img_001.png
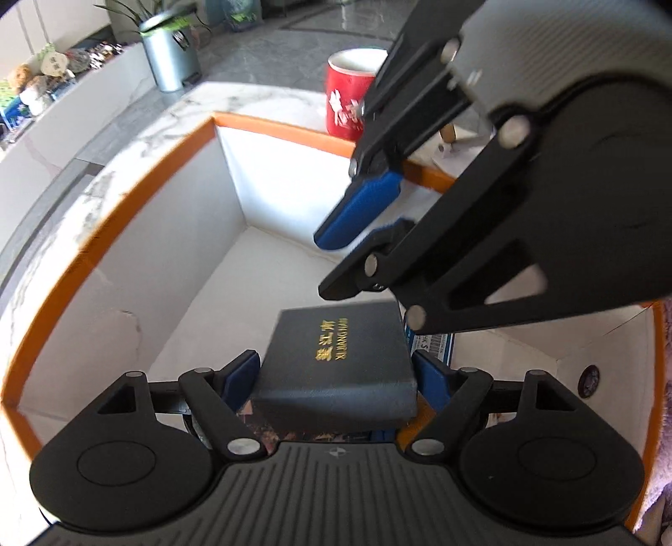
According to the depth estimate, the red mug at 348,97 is 26.0 centimetres from the camera.
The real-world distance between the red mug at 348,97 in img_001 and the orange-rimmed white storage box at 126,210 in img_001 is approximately 21.8 centimetres.
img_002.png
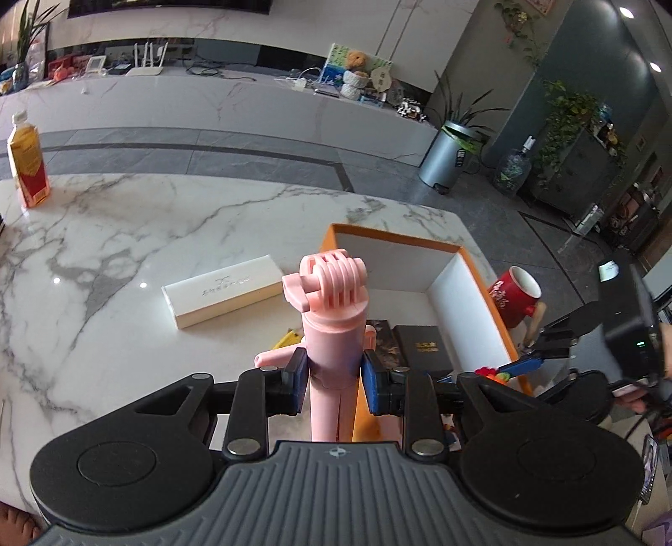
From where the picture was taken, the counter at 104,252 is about 36.9 centimetres away.
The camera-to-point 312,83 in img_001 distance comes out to 117.1 centimetres.
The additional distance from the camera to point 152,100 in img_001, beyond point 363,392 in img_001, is 110.3 centimetres.
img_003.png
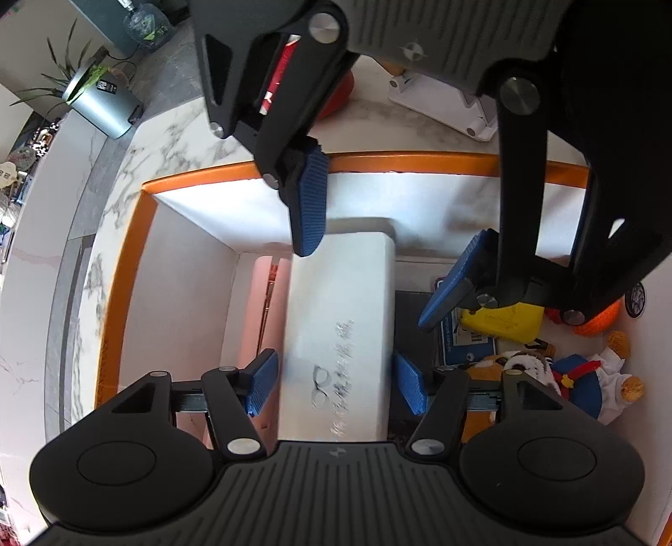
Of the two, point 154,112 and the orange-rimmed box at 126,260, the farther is point 154,112.
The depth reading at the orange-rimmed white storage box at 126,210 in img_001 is 14.3 centimetres.
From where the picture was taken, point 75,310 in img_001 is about 12.9 centimetres away.
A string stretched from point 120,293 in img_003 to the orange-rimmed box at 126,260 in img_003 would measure 1.9 centimetres.
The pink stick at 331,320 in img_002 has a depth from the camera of 11.6 centimetres.
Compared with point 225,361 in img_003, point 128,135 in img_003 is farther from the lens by 95.8 centimetres.
